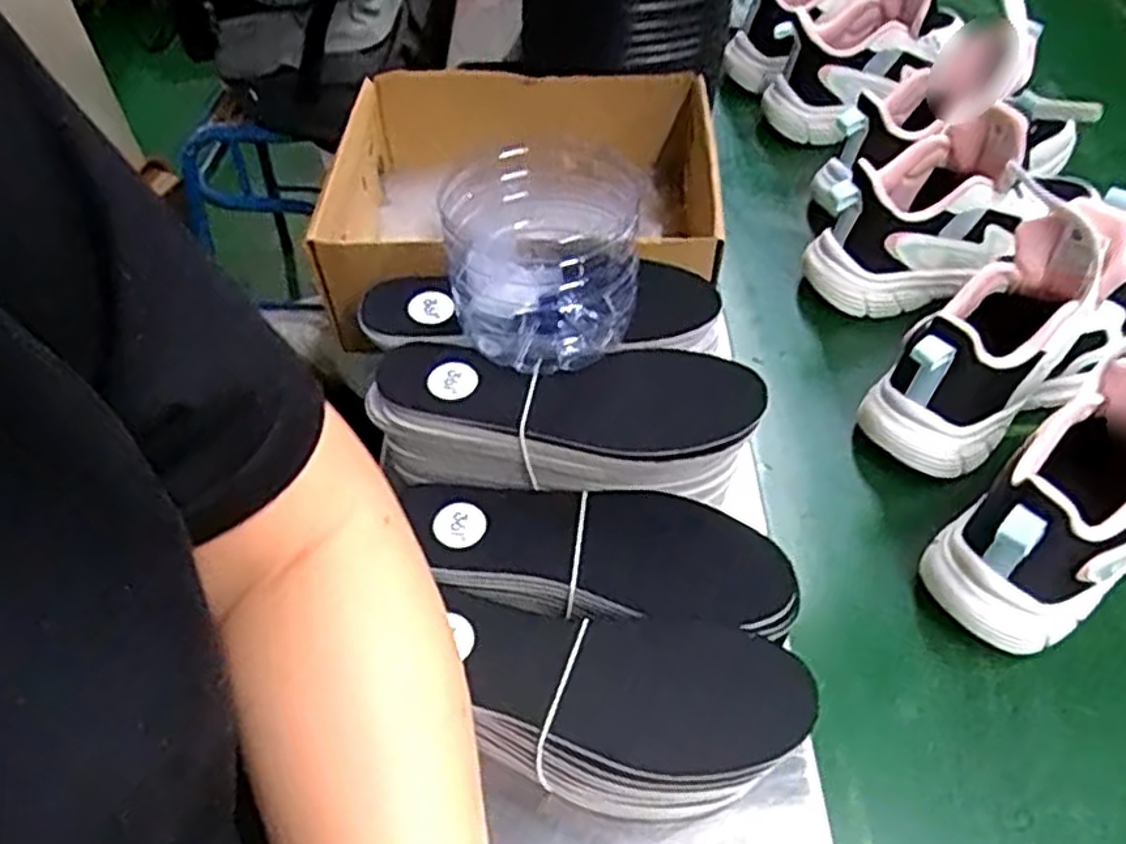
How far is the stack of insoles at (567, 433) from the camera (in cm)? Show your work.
Edges: (363, 400), (757, 428)
Physical size ≈ 21.7 cm
Size in pixels = √((757 - 363)² + (428 - 400)²) = 395 px
Focal length ≈ 850 px
Distance = focal length × physical size / size in pixels = 850 × 21.7 / 395 = 46.7 cm
